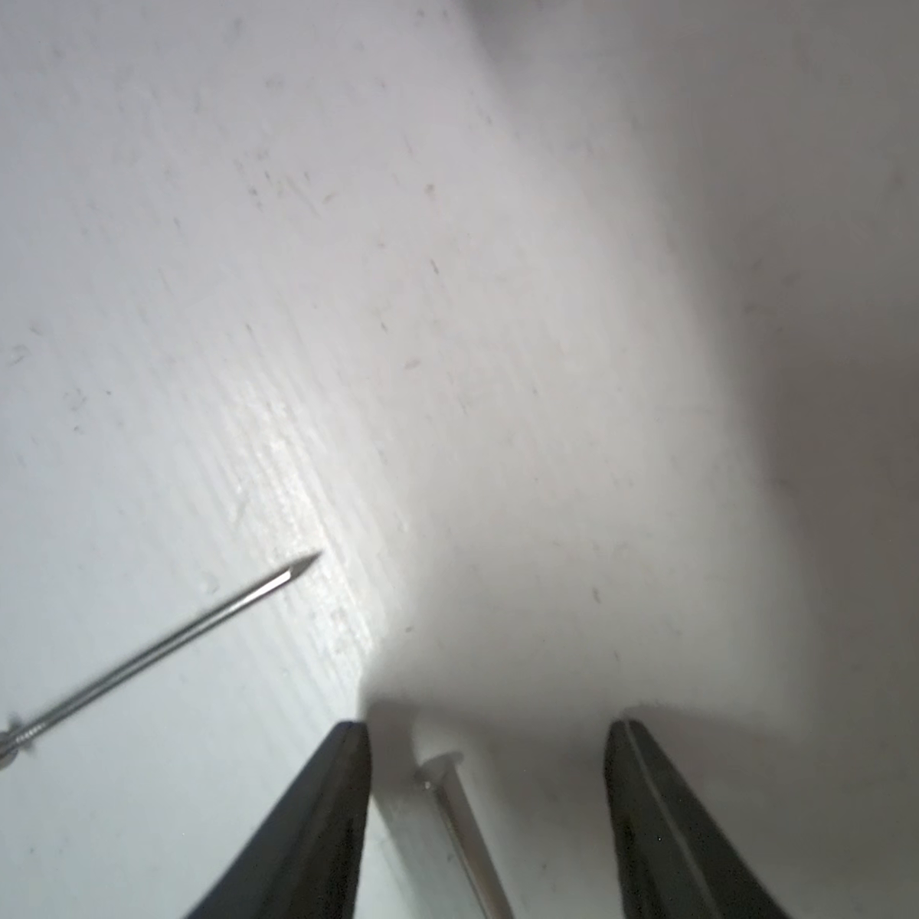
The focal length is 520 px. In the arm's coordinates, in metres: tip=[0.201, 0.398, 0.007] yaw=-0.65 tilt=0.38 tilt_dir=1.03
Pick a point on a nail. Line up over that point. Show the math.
Nail: at (458, 819)
Where the gripper would land: (487, 748)
Offset right in the image ≈ -0.005 m
Offset up in the image ≈ -0.010 m
Image right, in the arm's axes = (cos(yaw), sin(yaw)) = (cos(-0.65), sin(-0.65)) = (0.796, -0.605)
Image up, in the arm's axes = (-sin(yaw), cos(yaw)) = (0.605, 0.796)
Move = offset right × image right + offset up × image up = -0.005 × (0.796, -0.605) + (-0.010) × (0.605, 0.796) = (-0.010, -0.005) m
Goal = tip + move = (0.201, 0.398) + (-0.010, -0.005) = (0.191, 0.393) m
Length of the move = √((-0.010)² + (-0.005)²) = 0.011 m
Lined up already (within 0.02 m)? 0.011 < 0.02, so yes
